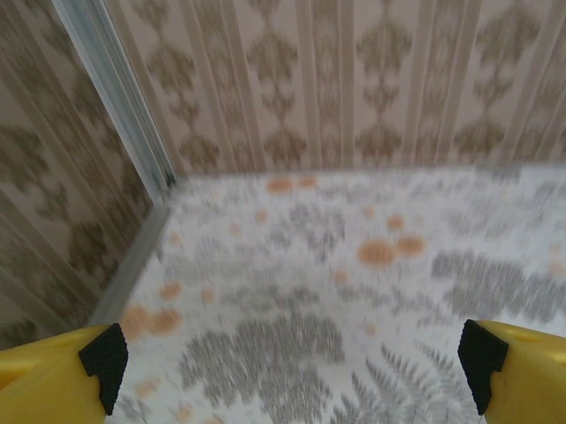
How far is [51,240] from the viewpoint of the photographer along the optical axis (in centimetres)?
38.3

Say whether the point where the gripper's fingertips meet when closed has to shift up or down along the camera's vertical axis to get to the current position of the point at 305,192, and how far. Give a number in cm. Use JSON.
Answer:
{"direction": "up", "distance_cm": 6.3}

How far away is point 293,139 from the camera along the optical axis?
52.8 centimetres

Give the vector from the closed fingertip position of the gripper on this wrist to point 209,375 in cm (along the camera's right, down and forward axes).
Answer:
(-7.2, 11.5, 21.9)

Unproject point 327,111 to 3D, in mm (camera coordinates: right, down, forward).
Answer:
(60, -144, 493)

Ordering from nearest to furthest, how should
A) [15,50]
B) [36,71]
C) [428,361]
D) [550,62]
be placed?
[428,361] < [15,50] < [36,71] < [550,62]

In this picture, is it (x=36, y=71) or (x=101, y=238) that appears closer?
(x=36, y=71)

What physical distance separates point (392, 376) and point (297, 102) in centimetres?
36.3

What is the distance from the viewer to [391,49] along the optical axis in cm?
42.7

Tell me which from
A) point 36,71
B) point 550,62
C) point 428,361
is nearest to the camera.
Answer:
point 428,361

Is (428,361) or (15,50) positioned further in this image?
(15,50)

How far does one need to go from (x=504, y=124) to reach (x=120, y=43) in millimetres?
536

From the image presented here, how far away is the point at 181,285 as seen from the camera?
1.288ft

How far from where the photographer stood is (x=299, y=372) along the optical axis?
305mm

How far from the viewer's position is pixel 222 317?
1.166 feet

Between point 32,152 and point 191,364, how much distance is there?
27.7 cm

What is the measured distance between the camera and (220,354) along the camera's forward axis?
1.071 feet

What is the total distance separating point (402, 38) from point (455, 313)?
322mm

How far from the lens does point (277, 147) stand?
543mm

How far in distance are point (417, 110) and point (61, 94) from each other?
1.486ft

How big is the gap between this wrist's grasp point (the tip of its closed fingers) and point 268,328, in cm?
26.0

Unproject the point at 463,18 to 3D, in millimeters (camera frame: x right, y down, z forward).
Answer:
(207, -226, 396)

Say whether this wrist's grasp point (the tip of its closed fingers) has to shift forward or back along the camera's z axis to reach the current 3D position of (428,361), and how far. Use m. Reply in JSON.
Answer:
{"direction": "forward", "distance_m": 0.204}

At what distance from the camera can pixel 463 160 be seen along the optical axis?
520 mm

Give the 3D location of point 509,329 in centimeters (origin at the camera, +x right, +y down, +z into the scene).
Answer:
(5.3, 2.8, 8.1)

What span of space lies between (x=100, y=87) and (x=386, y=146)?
1.350 feet

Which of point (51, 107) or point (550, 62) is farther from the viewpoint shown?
point (550, 62)
